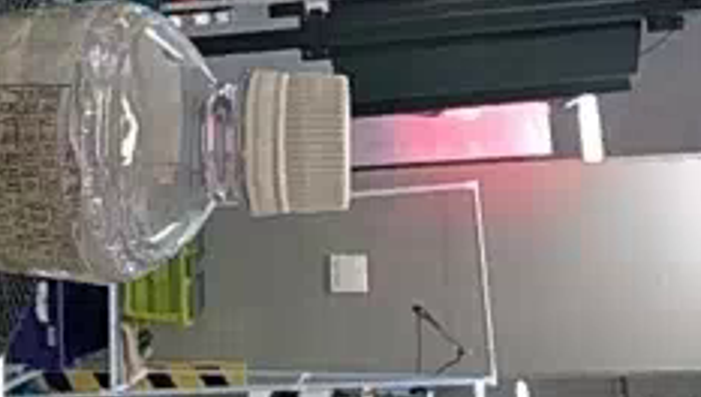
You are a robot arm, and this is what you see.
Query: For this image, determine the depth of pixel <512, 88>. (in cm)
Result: 159.5cm.
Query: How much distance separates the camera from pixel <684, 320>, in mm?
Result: 2192mm.
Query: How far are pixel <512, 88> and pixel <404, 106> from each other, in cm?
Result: 25.7cm.
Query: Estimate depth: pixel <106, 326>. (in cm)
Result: 206.4cm.
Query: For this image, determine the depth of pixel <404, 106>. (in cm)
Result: 163.1cm.
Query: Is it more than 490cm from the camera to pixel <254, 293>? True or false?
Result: False.
